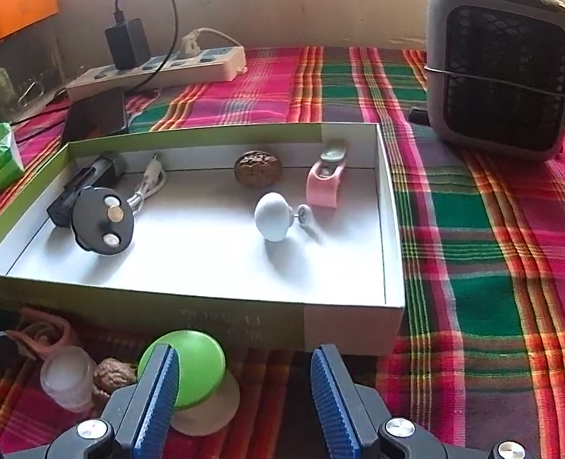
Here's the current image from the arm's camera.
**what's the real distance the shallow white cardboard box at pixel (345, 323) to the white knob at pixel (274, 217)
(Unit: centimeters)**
about 7.8 centimeters

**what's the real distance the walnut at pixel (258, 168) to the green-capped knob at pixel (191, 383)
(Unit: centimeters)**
about 14.6 centimeters

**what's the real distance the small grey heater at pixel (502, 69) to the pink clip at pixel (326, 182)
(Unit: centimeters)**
about 15.6 centimeters

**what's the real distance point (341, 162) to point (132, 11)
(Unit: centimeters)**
about 52.8 centimeters

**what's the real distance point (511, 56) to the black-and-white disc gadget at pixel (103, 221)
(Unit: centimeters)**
about 29.0 centimeters

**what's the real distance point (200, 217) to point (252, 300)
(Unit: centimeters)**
about 11.0 centimeters

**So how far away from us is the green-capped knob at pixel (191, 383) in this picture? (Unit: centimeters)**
about 12.2 centimeters

